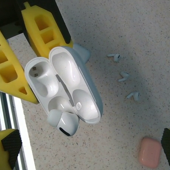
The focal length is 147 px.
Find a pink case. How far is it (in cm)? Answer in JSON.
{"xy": [150, 152], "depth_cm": 31.3}
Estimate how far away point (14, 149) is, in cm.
8.6
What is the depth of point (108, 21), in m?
0.42
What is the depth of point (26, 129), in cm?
32.5
